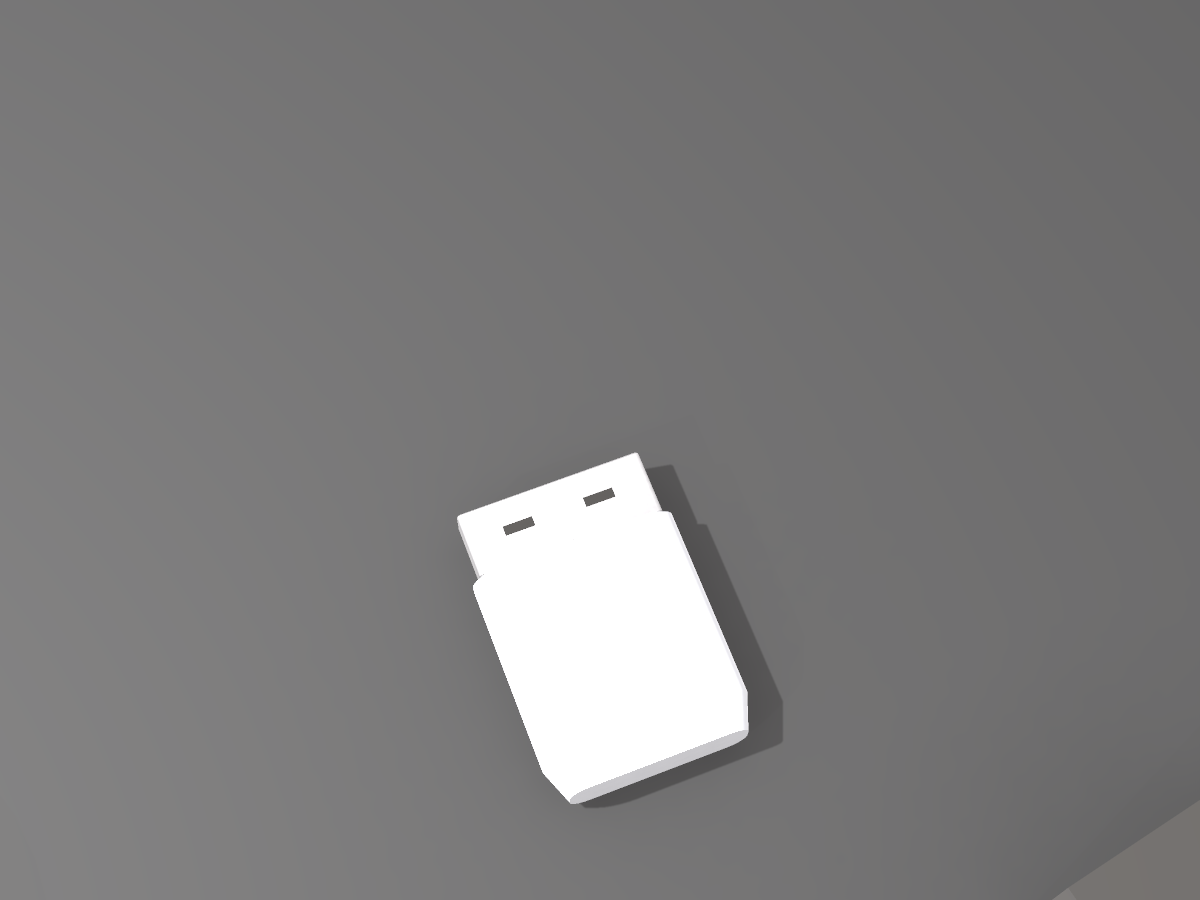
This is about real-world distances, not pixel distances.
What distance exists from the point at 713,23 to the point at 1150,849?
177mm

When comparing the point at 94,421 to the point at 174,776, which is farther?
the point at 94,421

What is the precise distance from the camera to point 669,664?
12.59 inches

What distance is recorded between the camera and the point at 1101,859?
1.049 feet

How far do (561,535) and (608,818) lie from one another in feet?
0.152

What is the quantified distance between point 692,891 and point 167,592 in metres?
0.099

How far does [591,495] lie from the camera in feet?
1.091

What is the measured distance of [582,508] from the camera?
332 millimetres

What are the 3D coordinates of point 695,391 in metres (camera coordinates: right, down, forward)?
(0.017, -0.010, 0.349)

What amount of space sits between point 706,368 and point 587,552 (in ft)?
0.145

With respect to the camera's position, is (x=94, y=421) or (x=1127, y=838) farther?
(x=94, y=421)

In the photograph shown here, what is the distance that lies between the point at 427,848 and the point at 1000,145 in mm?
163

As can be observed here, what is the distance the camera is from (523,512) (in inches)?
13.04

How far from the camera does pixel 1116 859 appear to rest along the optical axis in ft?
0.904

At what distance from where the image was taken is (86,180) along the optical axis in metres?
0.364

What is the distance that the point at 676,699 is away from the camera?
0.318 meters

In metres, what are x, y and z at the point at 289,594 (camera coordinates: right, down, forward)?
(-0.052, 0.024, 0.335)

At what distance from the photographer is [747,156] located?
0.367 meters

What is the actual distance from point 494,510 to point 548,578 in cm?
1.5

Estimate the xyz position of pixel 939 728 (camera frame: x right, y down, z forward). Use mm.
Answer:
(55, 45, 328)
